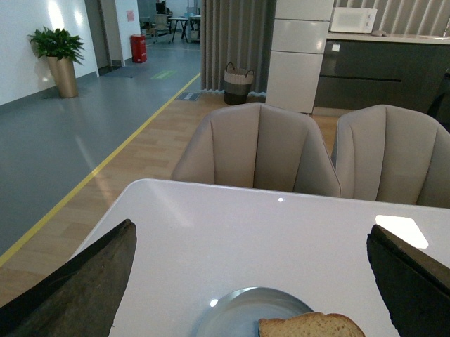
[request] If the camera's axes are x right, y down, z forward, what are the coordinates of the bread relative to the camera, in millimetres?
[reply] (122, 213, 383)
